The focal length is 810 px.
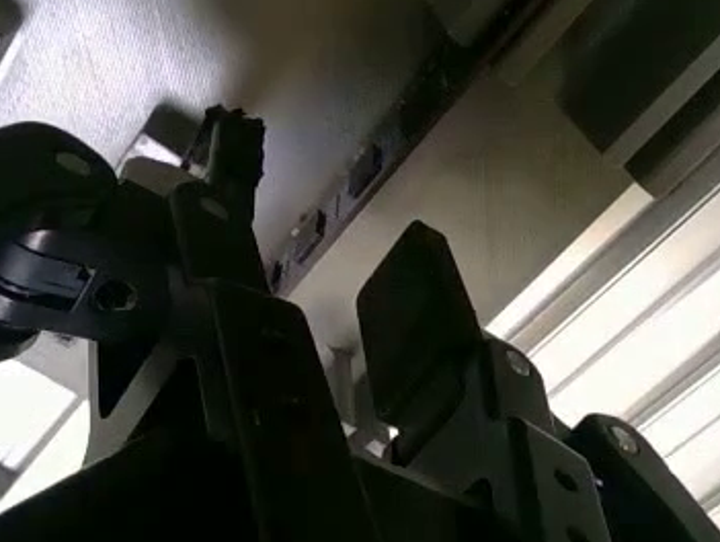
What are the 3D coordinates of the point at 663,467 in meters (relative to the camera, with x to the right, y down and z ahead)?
(0.040, 0.026, 0.112)

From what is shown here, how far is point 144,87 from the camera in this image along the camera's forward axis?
0.506 feet

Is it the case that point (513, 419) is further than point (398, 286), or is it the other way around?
point (398, 286)

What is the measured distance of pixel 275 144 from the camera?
16.2 cm

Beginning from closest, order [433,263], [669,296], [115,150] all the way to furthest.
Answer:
[433,263] → [115,150] → [669,296]

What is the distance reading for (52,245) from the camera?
0.093m

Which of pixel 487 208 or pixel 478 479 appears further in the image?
pixel 487 208

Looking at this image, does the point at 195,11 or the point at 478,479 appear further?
the point at 195,11

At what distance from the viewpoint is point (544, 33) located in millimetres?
131

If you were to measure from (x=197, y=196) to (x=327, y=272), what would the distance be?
0.213 feet

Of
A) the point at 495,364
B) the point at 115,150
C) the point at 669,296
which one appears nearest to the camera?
the point at 495,364

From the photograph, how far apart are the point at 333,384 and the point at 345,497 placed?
11.1cm

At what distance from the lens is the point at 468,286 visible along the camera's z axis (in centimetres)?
18.2

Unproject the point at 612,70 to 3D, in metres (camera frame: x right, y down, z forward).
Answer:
(0.048, -0.039, 0.159)

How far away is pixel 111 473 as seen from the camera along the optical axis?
74mm

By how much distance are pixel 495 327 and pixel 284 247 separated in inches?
2.23

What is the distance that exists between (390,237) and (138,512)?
0.357ft

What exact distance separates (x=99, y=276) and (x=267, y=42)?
0.072 meters

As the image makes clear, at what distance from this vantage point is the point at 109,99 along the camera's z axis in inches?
6.10

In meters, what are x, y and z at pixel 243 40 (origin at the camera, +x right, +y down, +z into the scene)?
(-0.022, -0.044, 0.151)

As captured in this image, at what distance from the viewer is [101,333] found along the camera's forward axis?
0.100 meters

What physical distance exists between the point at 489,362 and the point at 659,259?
0.090 meters

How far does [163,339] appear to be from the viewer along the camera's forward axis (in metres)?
0.097
